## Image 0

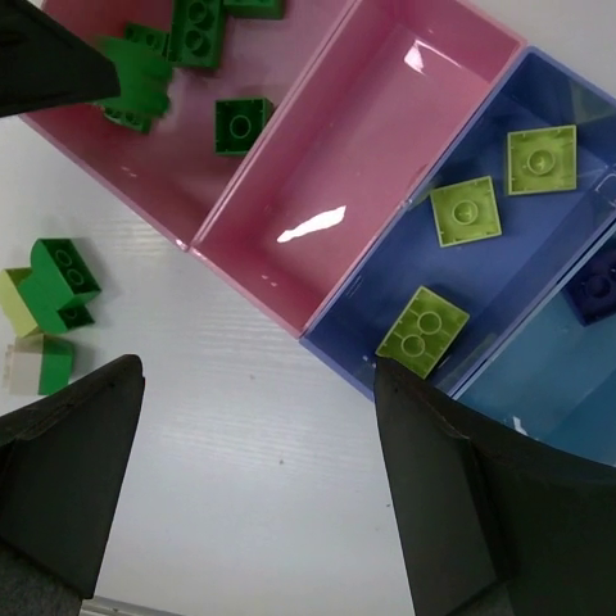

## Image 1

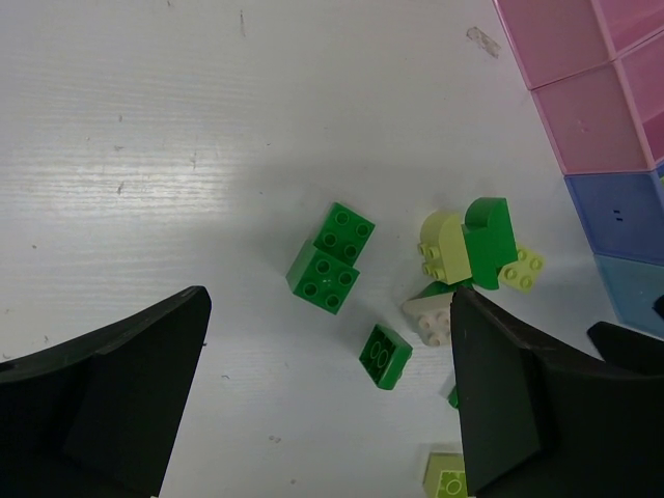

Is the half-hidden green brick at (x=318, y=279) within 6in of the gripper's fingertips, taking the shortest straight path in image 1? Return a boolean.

True

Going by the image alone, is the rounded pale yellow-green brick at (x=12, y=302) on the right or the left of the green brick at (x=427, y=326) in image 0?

Left

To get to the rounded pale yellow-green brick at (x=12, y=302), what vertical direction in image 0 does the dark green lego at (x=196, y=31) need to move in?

Down

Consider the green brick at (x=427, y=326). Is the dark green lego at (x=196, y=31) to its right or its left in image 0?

Left

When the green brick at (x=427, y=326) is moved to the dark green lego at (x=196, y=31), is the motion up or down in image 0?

Up

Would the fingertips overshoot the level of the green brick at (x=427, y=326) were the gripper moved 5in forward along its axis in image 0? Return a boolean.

True

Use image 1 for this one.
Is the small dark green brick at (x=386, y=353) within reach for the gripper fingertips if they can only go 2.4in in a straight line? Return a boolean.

False

